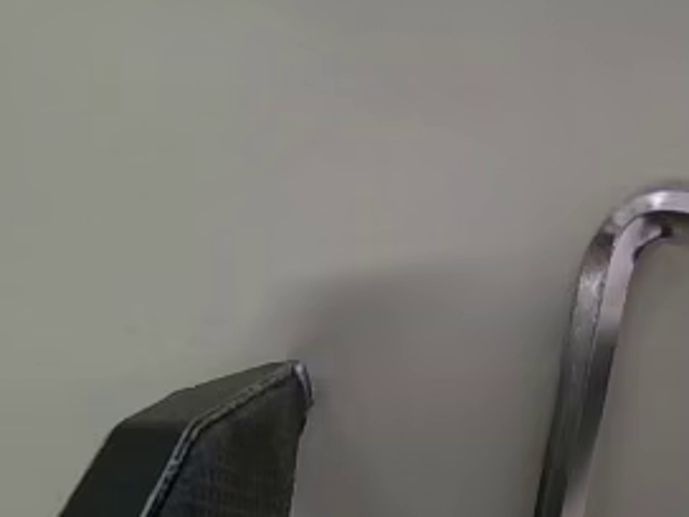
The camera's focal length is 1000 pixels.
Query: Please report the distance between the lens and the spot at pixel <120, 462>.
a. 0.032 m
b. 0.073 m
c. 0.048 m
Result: b
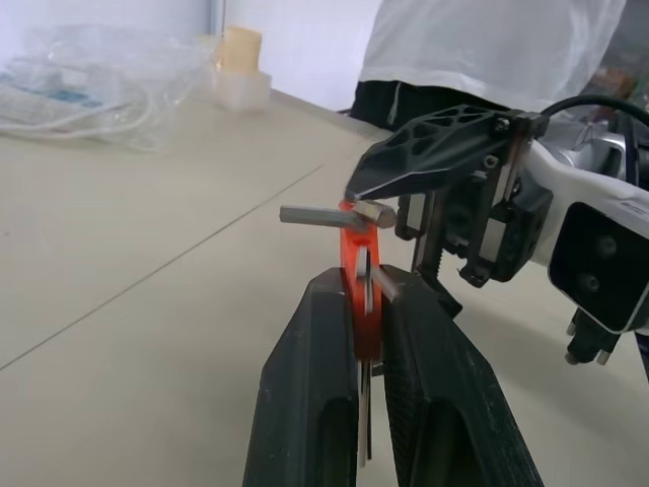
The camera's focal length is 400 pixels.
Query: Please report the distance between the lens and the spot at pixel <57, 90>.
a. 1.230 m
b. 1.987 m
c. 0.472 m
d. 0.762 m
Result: c
